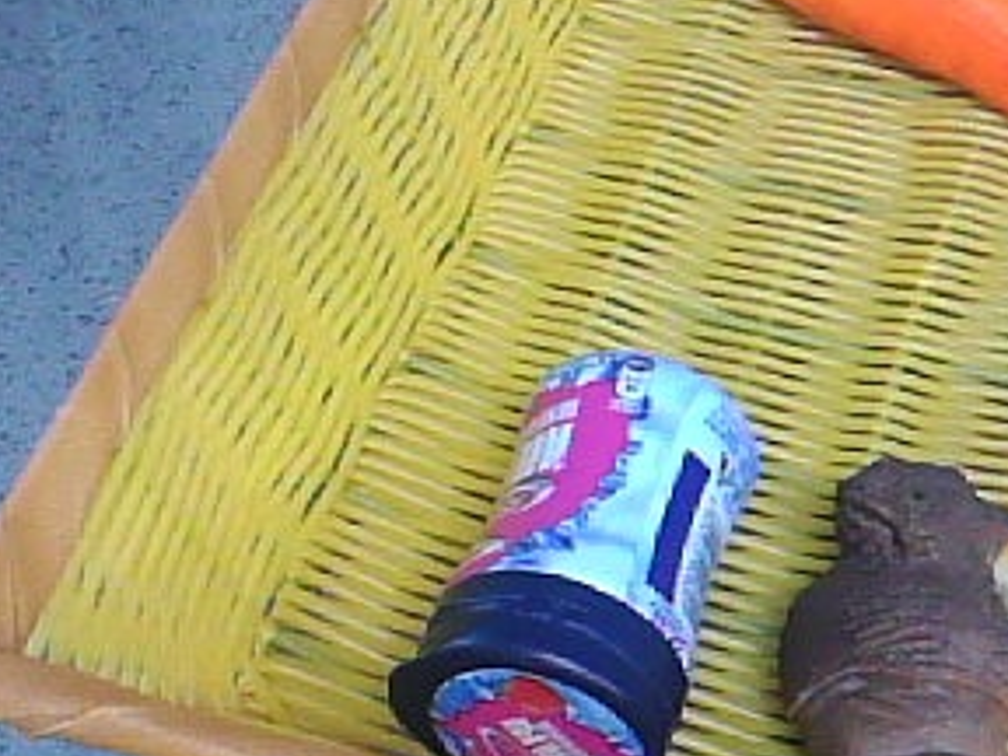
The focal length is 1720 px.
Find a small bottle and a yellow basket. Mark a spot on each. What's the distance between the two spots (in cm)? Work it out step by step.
Small bottle: at (544, 680), depth ≈ 28.6 cm
Yellow basket: at (537, 138), depth ≈ 43.9 cm
Difference across the image ≈ 12.1 cm
Depth difference = 43.9 - 28.6 = 15.3 cm
Total distance = √(difference across the image² + depth difference²) = √(12.1² + 15.3²) = 19.5 cm
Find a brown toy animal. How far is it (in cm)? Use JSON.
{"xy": [908, 673], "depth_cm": 31.3}
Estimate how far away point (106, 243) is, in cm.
42.2
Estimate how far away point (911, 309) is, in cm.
40.7
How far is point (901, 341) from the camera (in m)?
0.400
